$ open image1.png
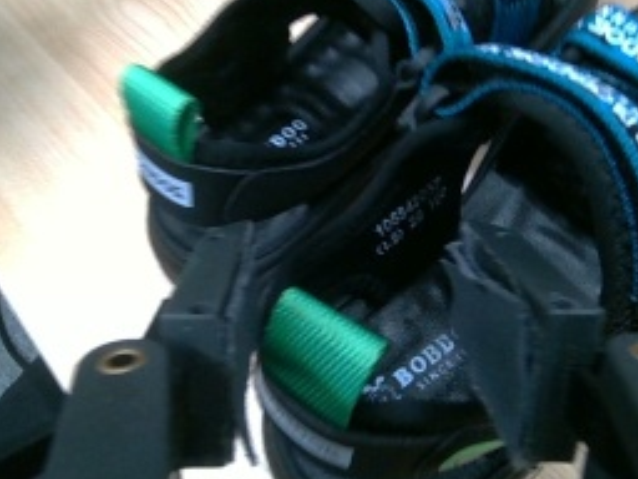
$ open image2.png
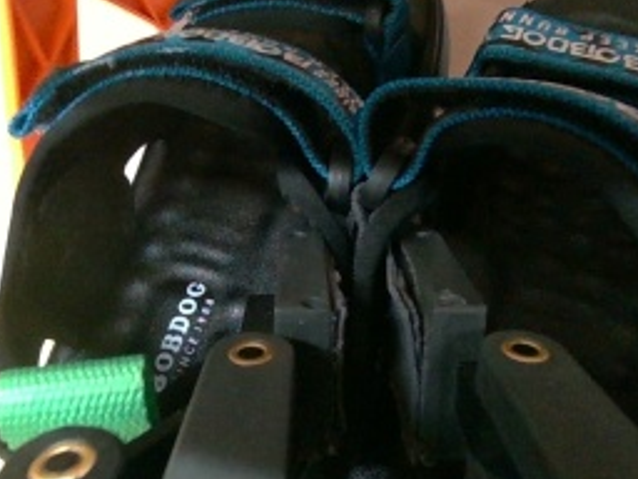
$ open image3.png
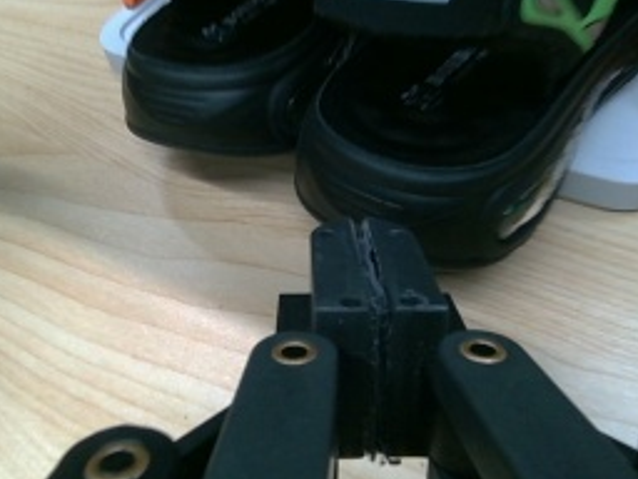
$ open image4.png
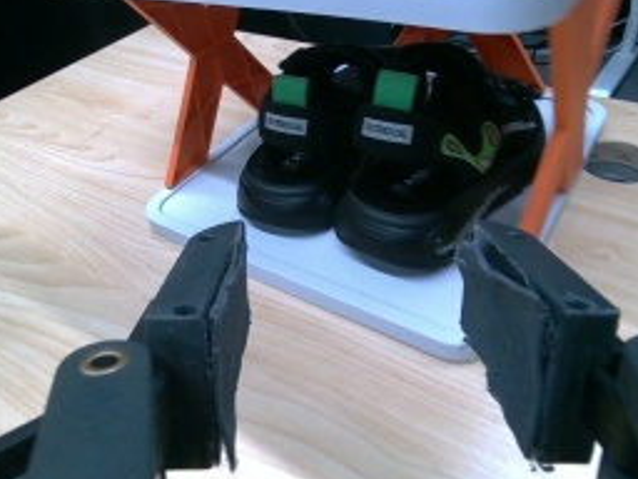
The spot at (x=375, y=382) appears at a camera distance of 26.3 centimetres.
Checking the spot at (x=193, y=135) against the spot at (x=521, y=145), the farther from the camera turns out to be the spot at (x=193, y=135).
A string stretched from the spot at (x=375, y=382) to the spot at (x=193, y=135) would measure 21.8 centimetres.
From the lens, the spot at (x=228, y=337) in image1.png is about 7.2 centimetres away.
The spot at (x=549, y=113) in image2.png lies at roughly 8.4 centimetres from the camera.
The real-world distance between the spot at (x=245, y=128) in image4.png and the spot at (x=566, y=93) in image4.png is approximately 26.3 centimetres.
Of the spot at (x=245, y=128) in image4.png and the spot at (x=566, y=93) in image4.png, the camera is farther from the spot at (x=245, y=128) in image4.png.
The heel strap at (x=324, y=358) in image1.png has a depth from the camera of 10.2 centimetres.
